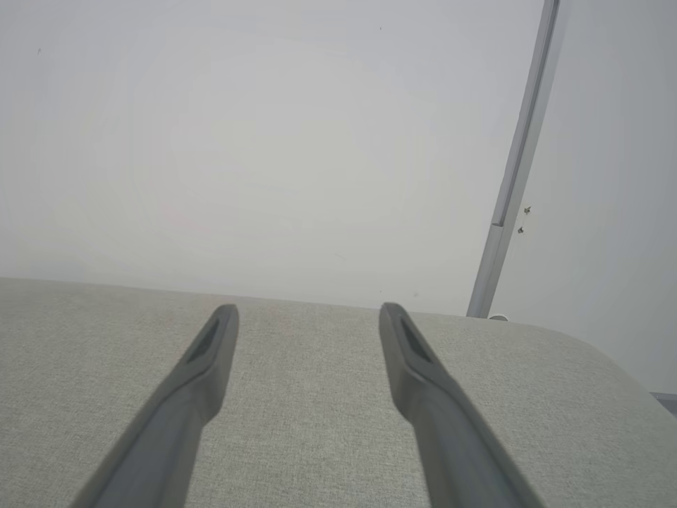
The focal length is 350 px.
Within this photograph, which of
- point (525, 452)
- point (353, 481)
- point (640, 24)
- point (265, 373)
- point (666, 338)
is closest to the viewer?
point (353, 481)

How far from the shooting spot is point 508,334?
0.469m

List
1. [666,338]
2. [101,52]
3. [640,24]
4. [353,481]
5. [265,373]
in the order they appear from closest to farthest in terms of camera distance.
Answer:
1. [353,481]
2. [265,373]
3. [101,52]
4. [640,24]
5. [666,338]

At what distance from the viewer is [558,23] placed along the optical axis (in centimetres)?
55.7

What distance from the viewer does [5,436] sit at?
232 mm

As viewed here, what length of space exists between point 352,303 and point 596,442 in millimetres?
441

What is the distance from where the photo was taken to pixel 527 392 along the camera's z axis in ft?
1.154

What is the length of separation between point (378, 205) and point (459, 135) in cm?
16.9

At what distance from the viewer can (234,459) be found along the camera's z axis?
244 mm

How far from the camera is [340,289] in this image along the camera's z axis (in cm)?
68.7

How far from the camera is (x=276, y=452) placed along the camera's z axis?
0.835 ft

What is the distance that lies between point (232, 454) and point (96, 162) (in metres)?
0.575

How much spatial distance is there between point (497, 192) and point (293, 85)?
1.254 ft

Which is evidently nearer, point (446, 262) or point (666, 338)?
point (446, 262)

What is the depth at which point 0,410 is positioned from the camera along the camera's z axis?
251 mm

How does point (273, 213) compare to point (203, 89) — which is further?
point (273, 213)

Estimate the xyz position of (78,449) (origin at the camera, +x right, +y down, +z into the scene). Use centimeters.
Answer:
(-18.8, 14.3, 23.2)

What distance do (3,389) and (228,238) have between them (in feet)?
1.347

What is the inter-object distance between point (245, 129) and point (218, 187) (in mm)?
113

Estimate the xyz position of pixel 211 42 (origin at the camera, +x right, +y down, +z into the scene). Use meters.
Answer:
(-0.196, -0.328, 0.518)

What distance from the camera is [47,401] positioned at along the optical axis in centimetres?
26.7

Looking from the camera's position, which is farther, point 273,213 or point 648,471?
point 273,213

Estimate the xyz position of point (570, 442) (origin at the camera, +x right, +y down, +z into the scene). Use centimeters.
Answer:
(18.6, 15.2, 29.7)
